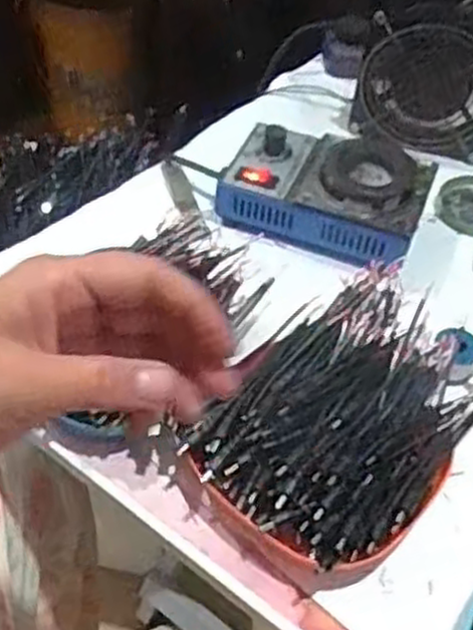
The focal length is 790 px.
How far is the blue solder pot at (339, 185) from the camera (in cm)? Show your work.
Endpoints: (224, 169), (416, 227)
Actual size ≈ 15.7 cm
Size in pixels = sqrt((416 - 224)^2 + (227 - 169)^2) = 201 px
Depth = focal length * actual size / size in pixels = 790 * 15.7 / 201 = 61.7 cm
